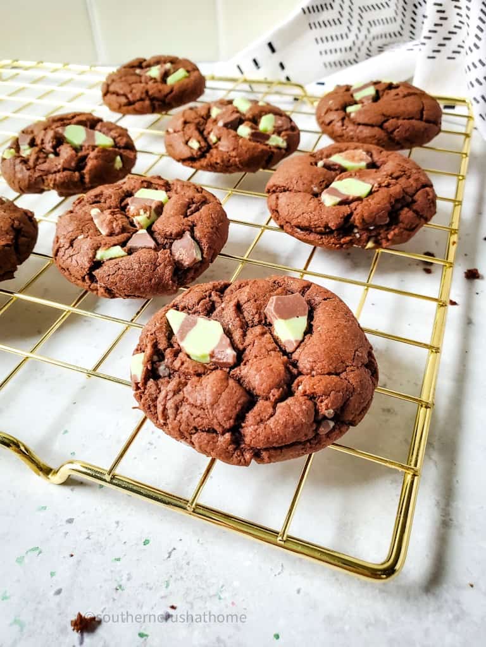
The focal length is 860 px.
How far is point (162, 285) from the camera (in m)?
0.280
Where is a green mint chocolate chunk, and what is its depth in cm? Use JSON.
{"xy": [201, 338], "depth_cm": 24.4}
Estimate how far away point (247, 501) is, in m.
0.241
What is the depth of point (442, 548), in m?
0.230
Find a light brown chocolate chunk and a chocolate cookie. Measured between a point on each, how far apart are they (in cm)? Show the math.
Light brown chocolate chunk: at (286, 307), depth ≈ 25.2 cm
Chocolate cookie: at (255, 369), depth ≈ 23.6 cm
Offset in the image plane ≈ 2.0 cm
Depth offset = 25.2 − 23.6 = 1.6 cm
Straight-line distance = √(offset in the image plane² + depth offset²) = √(2.0² + 1.6²) = 2.6 cm
